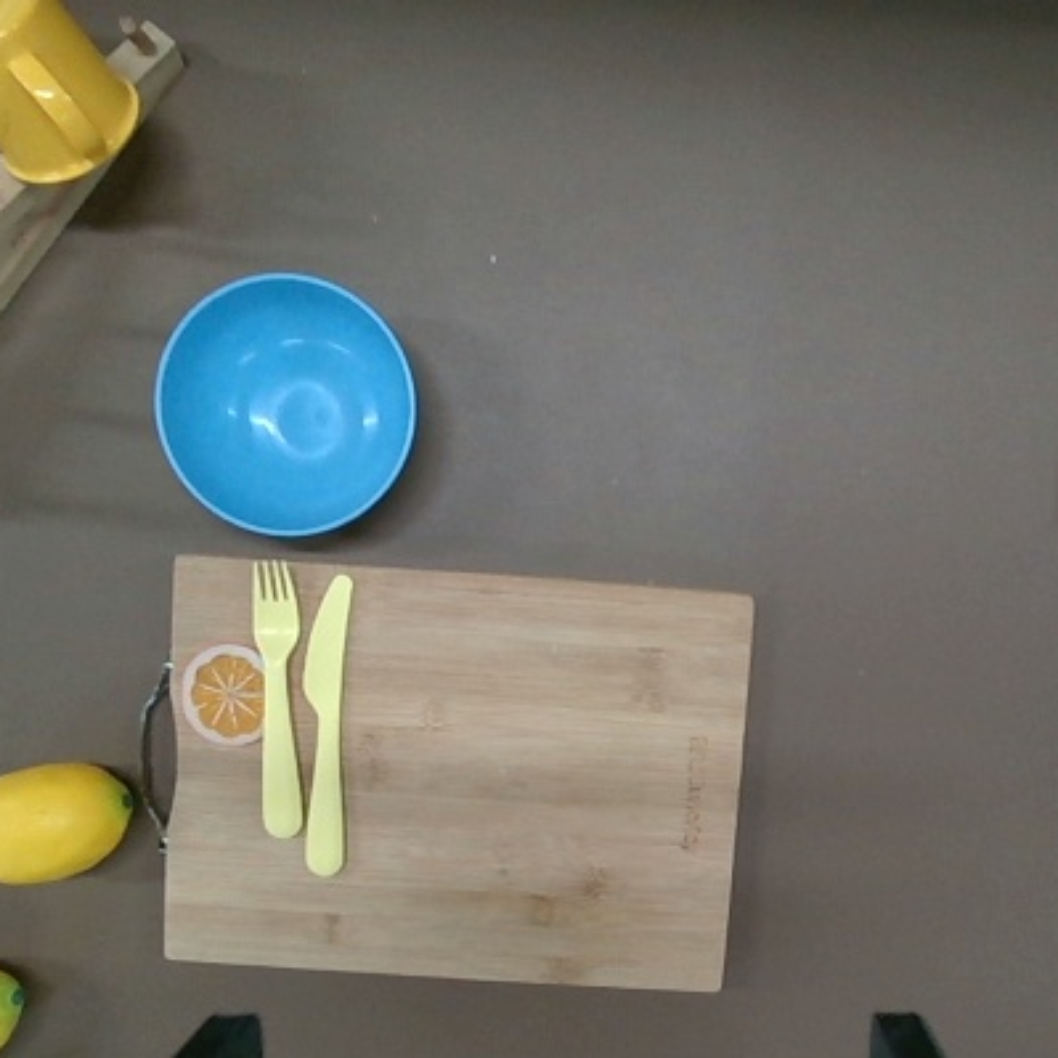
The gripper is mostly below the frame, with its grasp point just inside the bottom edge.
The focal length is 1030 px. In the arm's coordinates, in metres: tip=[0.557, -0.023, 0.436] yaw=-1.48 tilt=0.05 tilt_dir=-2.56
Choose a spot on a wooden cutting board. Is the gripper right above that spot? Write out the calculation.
Wooden cutting board: at (539, 727)
Where the gripper would land: (601, 662)
Error right in the picture ≈ -0.036 m
Error up in the picture ≈ -0.037 m
Picture right, in the arm's axes = (cos(yaw), sin(yaw)) = (cos(-1.48), sin(-1.48)) = (0.091, -0.996)
Picture up, in the arm's axes = (-sin(yaw), cos(yaw)) = (0.996, 0.091)
Move = error right × picture right + error up × picture up = -0.036 × (0.091, -0.996) + (-0.037) × (0.996, 0.091) = (-0.040, 0.032) m
Target = tip + move = (0.557, -0.023) + (-0.040, 0.032) = (0.517, 0.009) m
Length of the move = √((-0.040)² + 0.032²) = 0.051 m
Lined up (within 0.02 m)? 0.051 ≥ 0.02, so no
